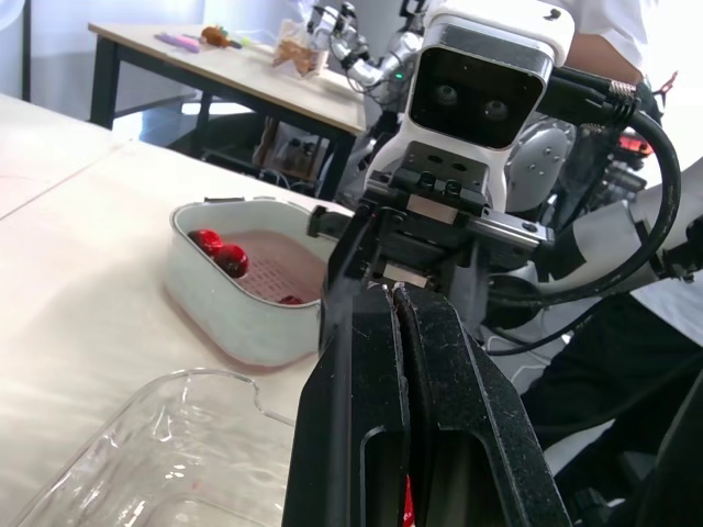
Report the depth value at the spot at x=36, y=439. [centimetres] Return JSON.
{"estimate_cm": 23.2}
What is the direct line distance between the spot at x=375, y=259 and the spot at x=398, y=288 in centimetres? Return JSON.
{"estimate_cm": 6.2}
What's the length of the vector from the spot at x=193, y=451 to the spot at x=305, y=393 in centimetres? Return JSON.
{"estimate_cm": 23.0}
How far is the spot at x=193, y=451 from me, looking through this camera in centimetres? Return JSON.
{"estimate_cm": 25.8}
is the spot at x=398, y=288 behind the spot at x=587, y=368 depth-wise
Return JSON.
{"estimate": false}
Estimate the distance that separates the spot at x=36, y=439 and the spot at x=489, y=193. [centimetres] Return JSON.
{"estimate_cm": 26.4}
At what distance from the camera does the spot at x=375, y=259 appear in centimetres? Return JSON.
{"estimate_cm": 14.7}
